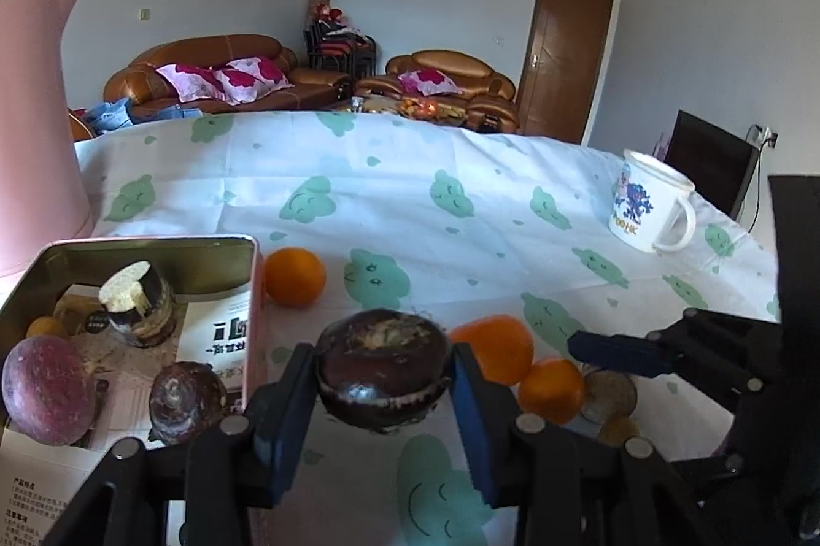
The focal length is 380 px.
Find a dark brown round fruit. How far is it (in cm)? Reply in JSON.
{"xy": [383, 365], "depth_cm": 10.0}
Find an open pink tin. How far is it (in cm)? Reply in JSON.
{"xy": [147, 243], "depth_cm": 18.7}
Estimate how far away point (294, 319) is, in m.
0.22
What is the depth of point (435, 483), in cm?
14.2
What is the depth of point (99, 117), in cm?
97.7
